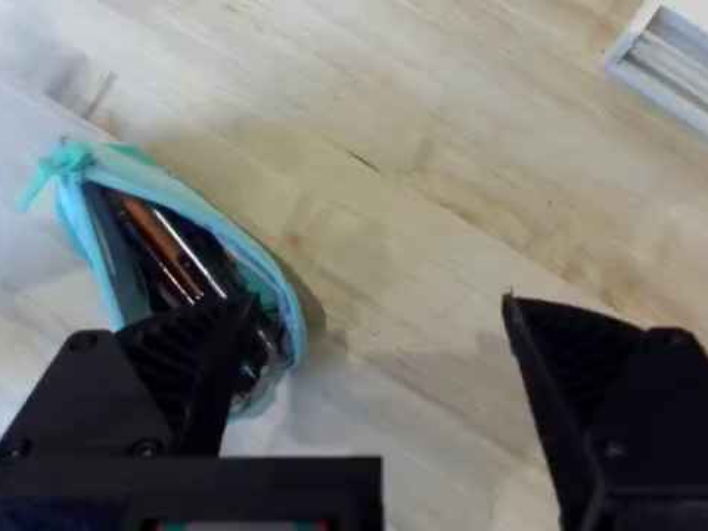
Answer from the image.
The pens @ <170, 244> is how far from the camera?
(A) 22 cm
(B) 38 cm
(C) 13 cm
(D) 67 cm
(B)

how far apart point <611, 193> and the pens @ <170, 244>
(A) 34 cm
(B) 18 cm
(A)

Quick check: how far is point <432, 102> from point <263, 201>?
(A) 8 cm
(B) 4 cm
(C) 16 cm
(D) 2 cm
(C)

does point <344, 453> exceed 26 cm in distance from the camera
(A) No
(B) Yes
(B)

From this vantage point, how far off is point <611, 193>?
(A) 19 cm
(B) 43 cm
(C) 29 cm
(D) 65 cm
(B)

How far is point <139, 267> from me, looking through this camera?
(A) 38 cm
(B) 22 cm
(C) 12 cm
(A)

